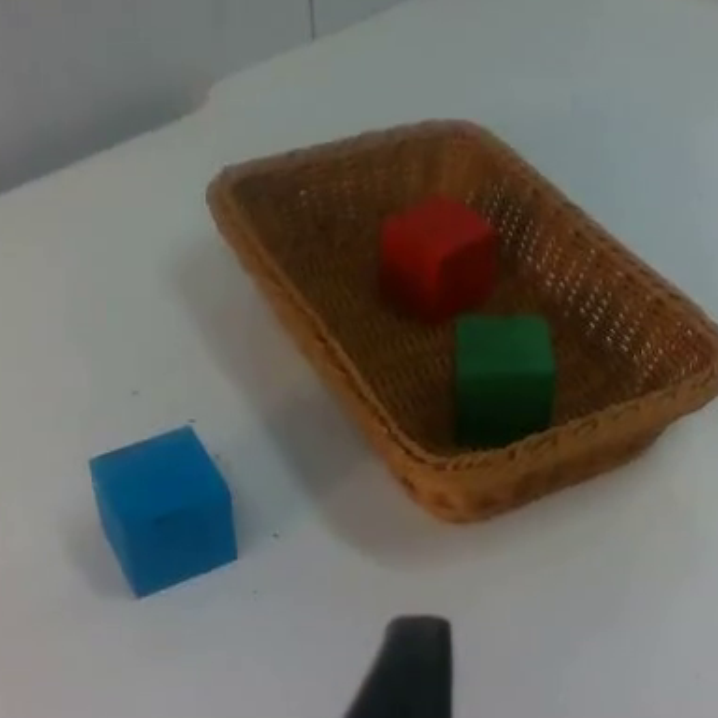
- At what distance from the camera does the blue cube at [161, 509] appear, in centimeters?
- 50 cm
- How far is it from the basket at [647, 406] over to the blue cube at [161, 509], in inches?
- 9 in
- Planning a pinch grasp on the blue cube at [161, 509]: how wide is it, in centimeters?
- 6 cm
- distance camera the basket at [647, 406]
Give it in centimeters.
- 55 cm
